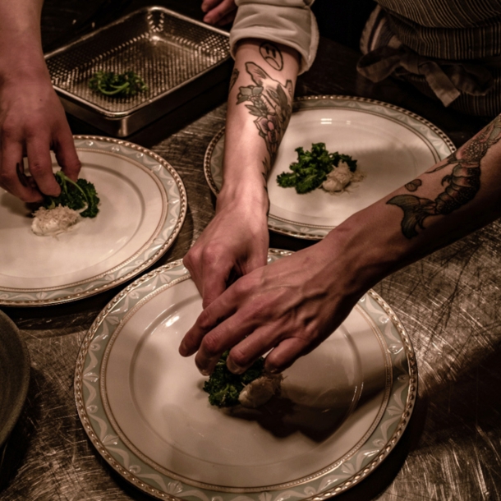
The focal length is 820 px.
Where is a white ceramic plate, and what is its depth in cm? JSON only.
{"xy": [352, 135], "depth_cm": 97.9}
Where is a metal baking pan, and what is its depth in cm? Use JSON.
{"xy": [144, 52], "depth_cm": 112.1}
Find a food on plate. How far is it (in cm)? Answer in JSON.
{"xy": [320, 171], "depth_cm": 91.2}
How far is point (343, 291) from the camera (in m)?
0.690
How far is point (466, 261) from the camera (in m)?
0.848
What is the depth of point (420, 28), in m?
0.969
